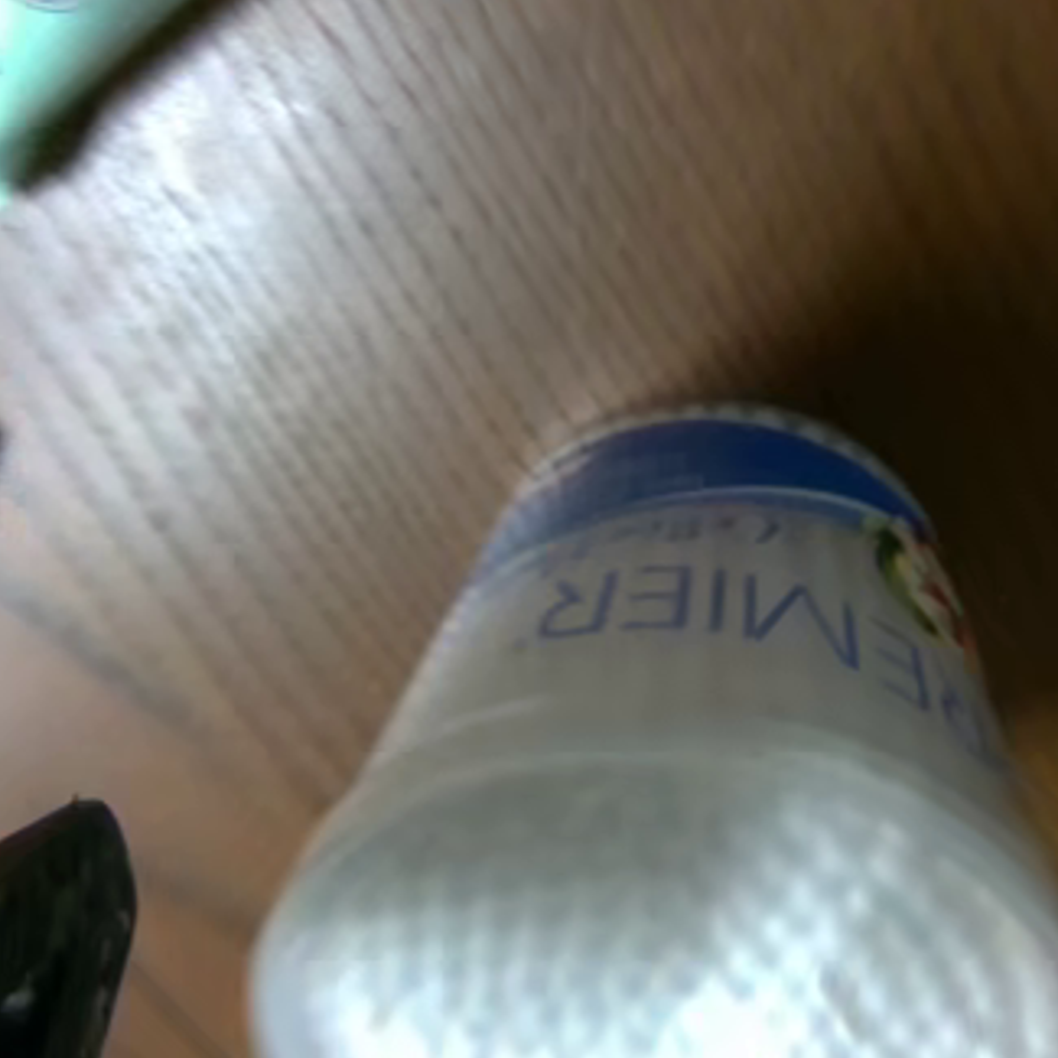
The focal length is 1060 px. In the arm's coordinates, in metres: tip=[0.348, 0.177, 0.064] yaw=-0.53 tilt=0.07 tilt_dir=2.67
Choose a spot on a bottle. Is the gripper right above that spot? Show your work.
Bottle: at (682, 799)
Going straight down, the gripper lands at: (638, 887)
Gap right in the image ~ 0.004 m
Gap up in the image ~ 0.016 m
Image right, in the arm's axes = (cos(yaw), sin(yaw)) = (cos(-0.53), sin(-0.53)) = (0.863, -0.506)
Image up, in the arm's axes = (-sin(yaw), cos(yaw)) = (0.506, 0.863)
Move = gap right * image right + gap up * image up = 0.004 * (0.863, -0.506) + 0.016 * (0.506, 0.863) = (0.012, 0.012) m
Goal = tip + move = (0.348, 0.177) + (0.012, 0.012) = (0.360, 0.189) m
Distance to move = sqrt(0.012**2 + 0.012**2) = 0.017 m
Lined up (within 0.02 m)? 0.017 < 0.02, so yes
